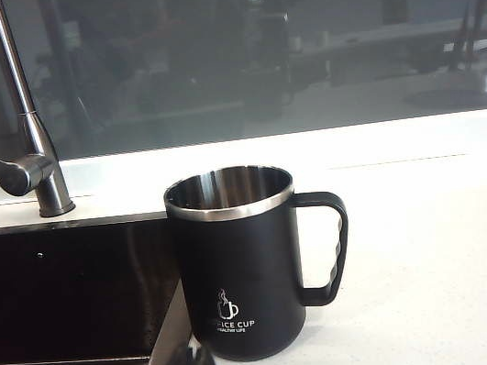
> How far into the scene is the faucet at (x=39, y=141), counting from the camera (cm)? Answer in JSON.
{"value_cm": 56.2}
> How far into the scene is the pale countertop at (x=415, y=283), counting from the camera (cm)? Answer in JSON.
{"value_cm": 32.6}
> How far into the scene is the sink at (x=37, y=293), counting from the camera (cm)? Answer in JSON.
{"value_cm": 54.9}
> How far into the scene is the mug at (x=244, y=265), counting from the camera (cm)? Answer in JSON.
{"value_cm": 24.3}
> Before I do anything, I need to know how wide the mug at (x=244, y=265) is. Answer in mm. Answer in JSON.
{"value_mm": 108}
